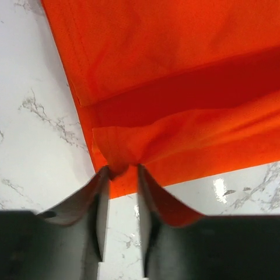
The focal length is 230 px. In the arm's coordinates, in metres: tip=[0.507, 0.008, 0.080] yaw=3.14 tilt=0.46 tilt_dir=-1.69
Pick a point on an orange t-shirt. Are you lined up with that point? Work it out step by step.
Orange t-shirt: pixel (180, 58)
Spot straight below the gripper: (122, 169)
Offset right in the image ≈ 0.047 m
Offset up in the image ≈ 0.064 m
Image right, in the arm's axes = (cos(yaw), sin(yaw)) = (cos(3.14), sin(3.14)) = (-1.000, 0.002)
Image up, in the arm's axes = (-sin(yaw), cos(yaw)) = (-0.002, -1.000)
Move = offset right × image right + offset up × image up = 0.047 × (-1.000, 0.002) + 0.064 × (-0.002, -1.000) = (-0.047, -0.064) m
Target = tip + move = (0.507, 0.008) + (-0.047, -0.064) = (0.460, -0.056) m
Distance to move = √((-0.047)² + (-0.064)²) = 0.079 m
Lined up (within 0.02 m)? 0.079 ≥ 0.02, so no
